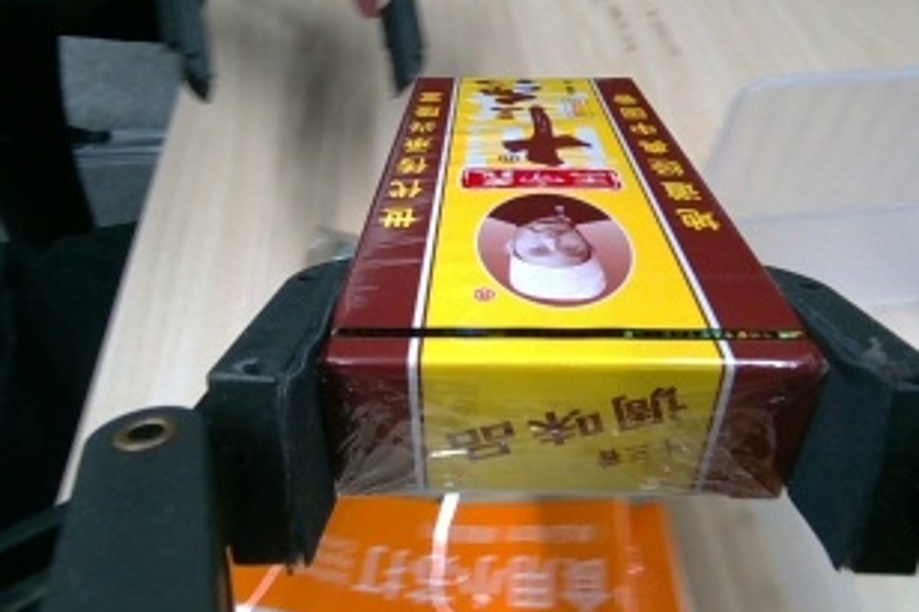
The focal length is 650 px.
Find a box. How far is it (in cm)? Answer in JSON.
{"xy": [571, 353], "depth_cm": 6.9}
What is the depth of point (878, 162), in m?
0.245
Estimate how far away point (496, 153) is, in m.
0.130
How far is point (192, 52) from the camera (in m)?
0.232
